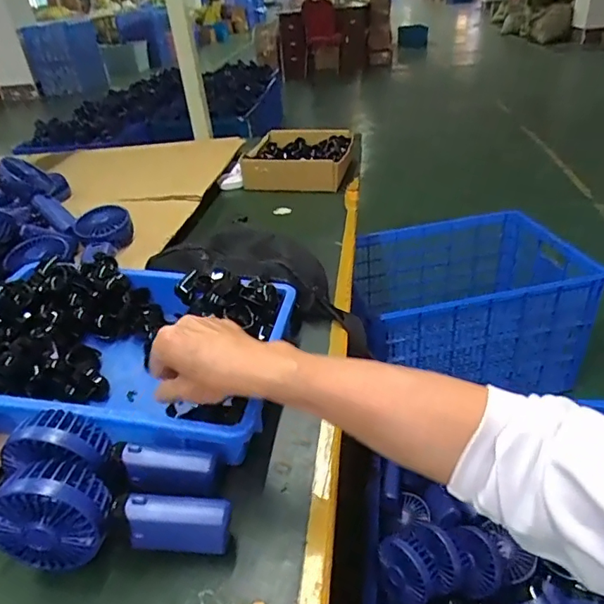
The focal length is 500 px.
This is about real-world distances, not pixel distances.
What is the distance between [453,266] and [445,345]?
1.355ft

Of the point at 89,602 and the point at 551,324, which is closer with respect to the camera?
the point at 89,602

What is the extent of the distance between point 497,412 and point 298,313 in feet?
1.098

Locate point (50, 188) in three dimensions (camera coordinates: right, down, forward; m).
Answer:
(-0.429, -0.194, 0.847)

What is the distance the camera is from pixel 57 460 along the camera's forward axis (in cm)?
41.1

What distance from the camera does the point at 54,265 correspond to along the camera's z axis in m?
0.654

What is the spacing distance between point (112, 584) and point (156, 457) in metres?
0.100

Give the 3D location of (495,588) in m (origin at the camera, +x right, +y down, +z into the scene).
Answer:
(0.257, 0.380, 0.658)

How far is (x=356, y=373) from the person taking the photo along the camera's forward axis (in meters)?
0.390

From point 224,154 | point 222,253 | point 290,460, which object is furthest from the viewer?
point 224,154

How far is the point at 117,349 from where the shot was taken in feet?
1.956

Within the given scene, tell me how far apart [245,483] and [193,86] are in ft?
3.520

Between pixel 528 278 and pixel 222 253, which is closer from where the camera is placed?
pixel 222 253

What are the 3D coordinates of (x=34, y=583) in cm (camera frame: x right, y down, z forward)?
(-21.4, 22.5, 39.7)

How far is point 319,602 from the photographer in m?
0.370

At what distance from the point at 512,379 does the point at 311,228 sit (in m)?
0.831

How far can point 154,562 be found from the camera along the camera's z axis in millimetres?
401

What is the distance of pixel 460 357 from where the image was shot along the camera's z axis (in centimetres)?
132.2

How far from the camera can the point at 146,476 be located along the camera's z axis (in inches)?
16.96

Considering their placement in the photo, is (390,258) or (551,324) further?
(390,258)

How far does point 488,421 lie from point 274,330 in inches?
11.15

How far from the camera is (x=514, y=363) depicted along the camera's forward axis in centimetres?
138.3

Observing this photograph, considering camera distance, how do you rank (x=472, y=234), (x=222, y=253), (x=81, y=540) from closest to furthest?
(x=81, y=540), (x=222, y=253), (x=472, y=234)
